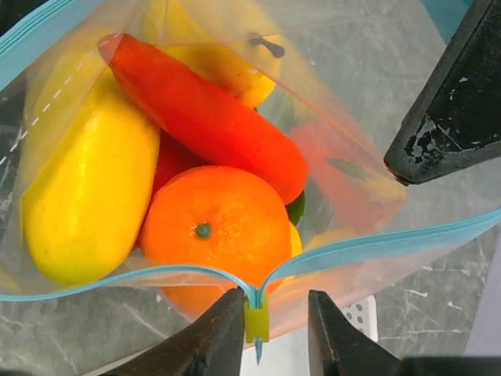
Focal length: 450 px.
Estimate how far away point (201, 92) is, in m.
0.195
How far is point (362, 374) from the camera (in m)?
0.077
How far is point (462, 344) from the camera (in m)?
0.763
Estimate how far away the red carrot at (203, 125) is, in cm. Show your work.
Actual span ≈ 3.2 cm
Endpoints: (188, 148), (227, 90)
Apparent span = √((227 - 188)² + (148 - 90)²) = 70 px
Depth = focal length × actual span / apparent span = 450 × 3.2 / 70 = 20.6 cm
